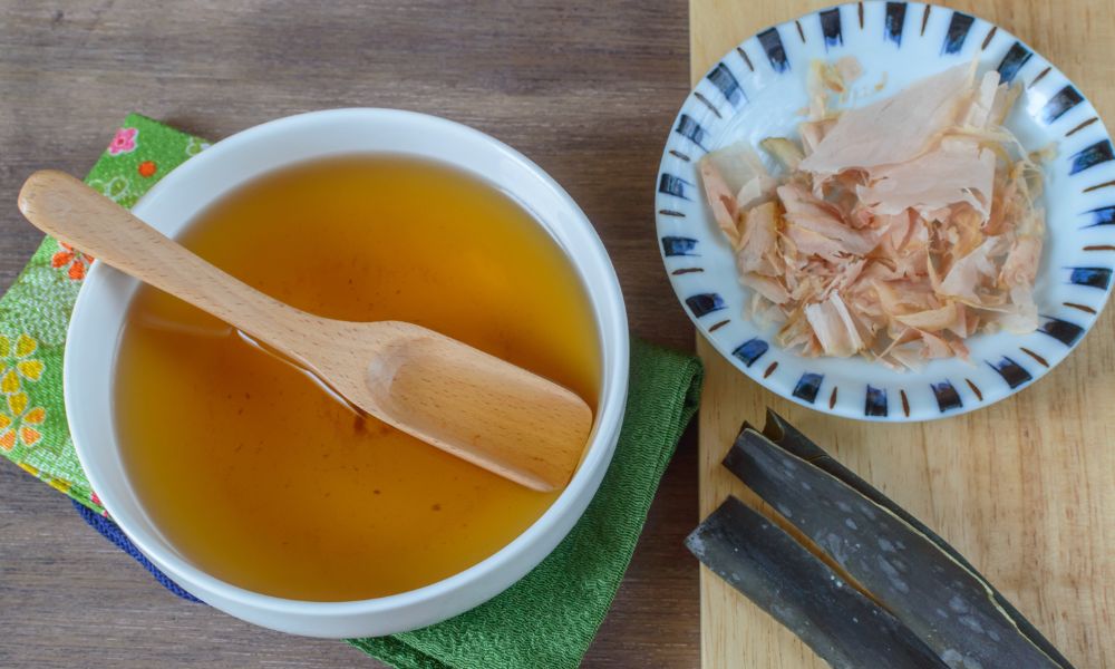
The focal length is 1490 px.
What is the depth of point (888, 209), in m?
0.416
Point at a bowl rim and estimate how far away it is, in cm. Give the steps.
Pixel: (468, 575)
Opposite edges: (67, 393), (624, 370)
Apparent span = sqrt((624 - 67)^2 + (393 - 370)^2) = 557 px
Real span ≈ 13.3 cm
Depth = focal length * real span / apparent span = 1490 * 13.3 / 557 = 35.6 cm
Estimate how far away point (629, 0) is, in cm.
48.0
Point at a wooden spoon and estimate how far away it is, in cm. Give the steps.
Pixel: (345, 352)
Opposite edges: (19, 196), (577, 455)
Apparent span = sqrt((577 - 19)^2 + (455 - 196)^2) = 615 px
Real span ≈ 15.5 cm
Depth = focal length * real span / apparent span = 1490 * 15.5 / 615 = 37.6 cm
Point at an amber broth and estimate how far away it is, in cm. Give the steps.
Pixel: (296, 437)
Opposite edges: (188, 558), (500, 193)
Apparent span = sqrt((500 - 188)^2 + (558 - 193)^2) = 480 px
Real span ≈ 12.4 cm
Depth = focal length * real span / apparent span = 1490 * 12.4 / 480 = 38.5 cm
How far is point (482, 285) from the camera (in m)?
0.396
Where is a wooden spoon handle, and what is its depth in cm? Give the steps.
Pixel: (153, 257)
Opposite edges: (23, 185), (302, 339)
Apparent span = sqrt((302 - 23)^2 + (339 - 185)^2) = 319 px
Real span ≈ 7.8 cm
Depth = focal length * real span / apparent span = 1490 * 7.8 / 319 = 36.4 cm
